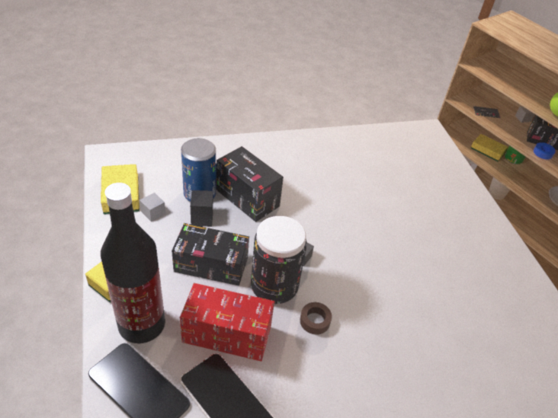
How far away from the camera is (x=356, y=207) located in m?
1.113

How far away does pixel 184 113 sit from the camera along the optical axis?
7.846ft

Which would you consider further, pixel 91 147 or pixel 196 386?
pixel 91 147

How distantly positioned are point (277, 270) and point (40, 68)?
7.077 ft

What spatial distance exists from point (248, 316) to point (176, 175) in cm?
42.7

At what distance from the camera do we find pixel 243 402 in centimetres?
79.3

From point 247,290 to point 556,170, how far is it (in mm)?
1188

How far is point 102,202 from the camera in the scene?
1.015m

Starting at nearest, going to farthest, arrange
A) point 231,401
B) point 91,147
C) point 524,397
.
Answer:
point 231,401 < point 524,397 < point 91,147

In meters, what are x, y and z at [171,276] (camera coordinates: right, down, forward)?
(-0.191, 0.120, 0.950)

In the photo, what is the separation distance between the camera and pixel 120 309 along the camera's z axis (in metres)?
0.791

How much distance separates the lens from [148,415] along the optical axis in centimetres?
76.8

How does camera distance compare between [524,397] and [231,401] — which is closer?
[231,401]

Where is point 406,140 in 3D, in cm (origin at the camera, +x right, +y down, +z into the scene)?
(30.6, -16.4, 128.8)

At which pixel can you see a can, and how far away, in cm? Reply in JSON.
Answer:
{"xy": [198, 166], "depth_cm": 100.3}

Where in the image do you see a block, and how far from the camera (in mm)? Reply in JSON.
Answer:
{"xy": [201, 208], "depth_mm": 1003}

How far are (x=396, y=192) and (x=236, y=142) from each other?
37.3 centimetres

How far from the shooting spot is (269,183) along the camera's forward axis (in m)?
1.017

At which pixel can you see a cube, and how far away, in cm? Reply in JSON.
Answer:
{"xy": [152, 207], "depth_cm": 101.7}

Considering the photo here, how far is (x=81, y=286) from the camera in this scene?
1713 millimetres
